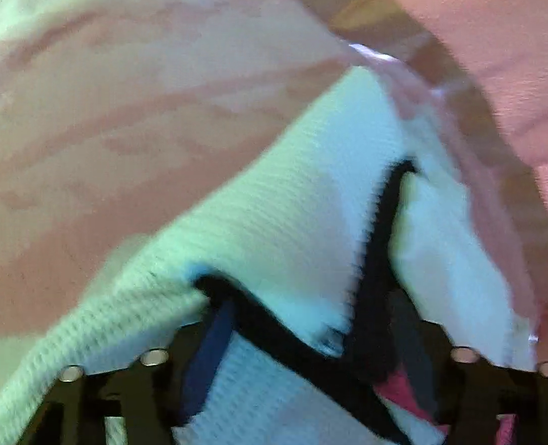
How far into the scene is pixel (506, 16), counting from the camera? A rough figure will do. That's 0.16m.
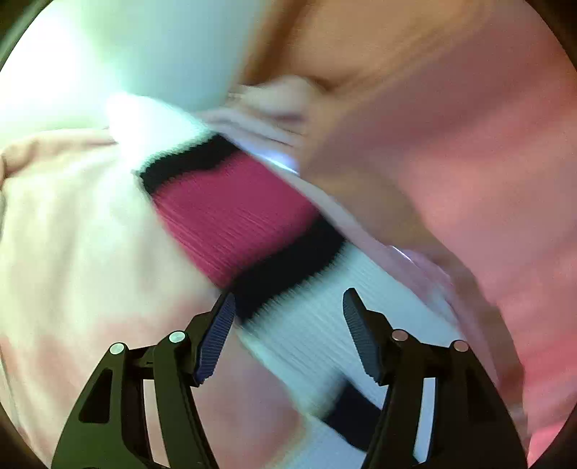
How far into the scene is pixel (158, 220), counting from the camera? A rough figure will do. That's 0.16m.
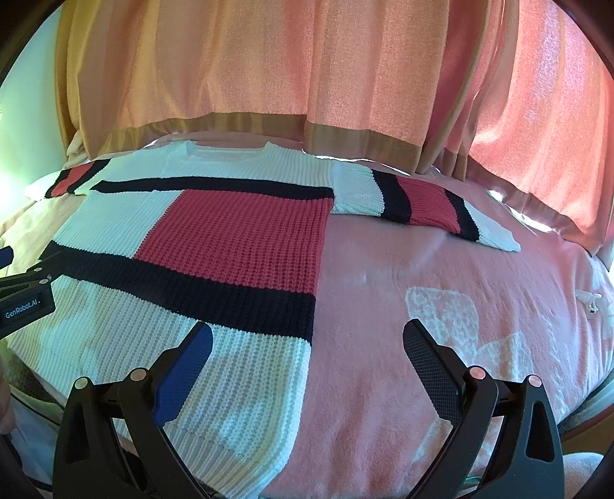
How far into the scene is pixel (487, 226), counting from the camera? A rough figure will do. That's 0.34m.
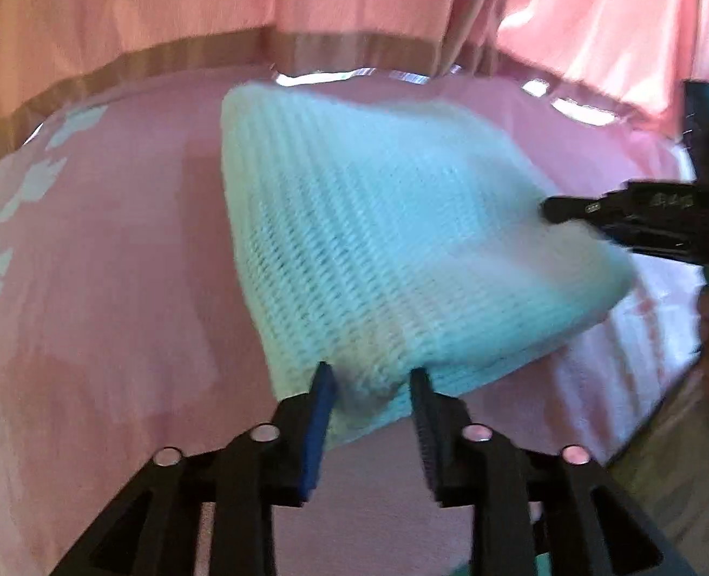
How far into the scene is pixel (285, 22), counting from the camera? A rough figure will do. That's 0.36m.
